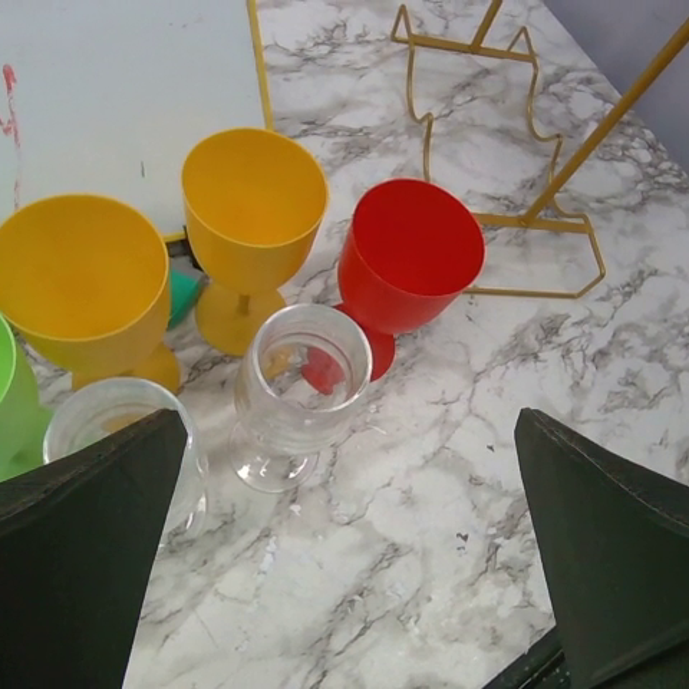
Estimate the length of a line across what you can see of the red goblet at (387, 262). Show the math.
True span ≈ 7.6 cm
Endpoints: (351, 226), (438, 312)
Span in the image = √((438 − 351)² + (312 − 226)²) = 122 px
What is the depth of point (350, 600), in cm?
40.0
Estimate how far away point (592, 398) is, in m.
0.52
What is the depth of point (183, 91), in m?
0.40
